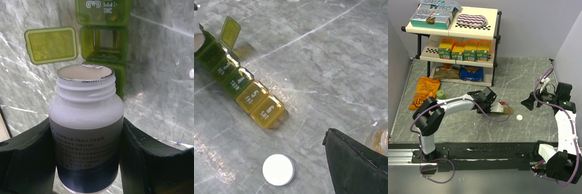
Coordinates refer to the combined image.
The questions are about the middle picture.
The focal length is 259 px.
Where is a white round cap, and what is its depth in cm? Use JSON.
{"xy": [278, 170], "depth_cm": 32.3}
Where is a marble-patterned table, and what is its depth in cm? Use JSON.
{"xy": [360, 25], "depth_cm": 35.6}
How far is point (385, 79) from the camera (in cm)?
33.0
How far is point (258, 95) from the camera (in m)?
0.339
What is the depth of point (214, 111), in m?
0.375
